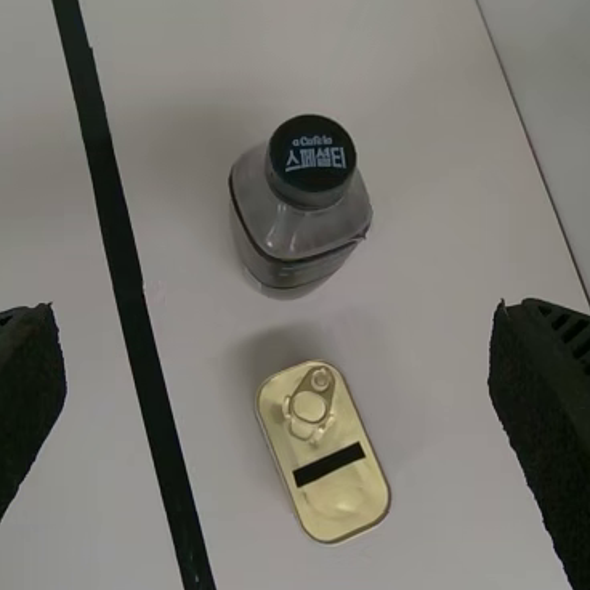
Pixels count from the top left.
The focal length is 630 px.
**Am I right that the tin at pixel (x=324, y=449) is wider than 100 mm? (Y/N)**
N

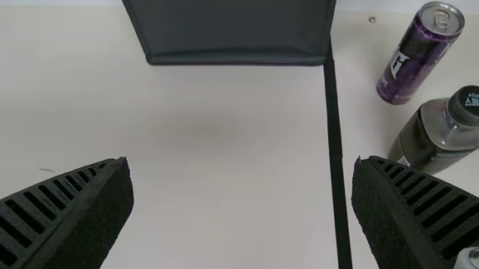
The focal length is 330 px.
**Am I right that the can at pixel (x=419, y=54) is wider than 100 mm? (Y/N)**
N

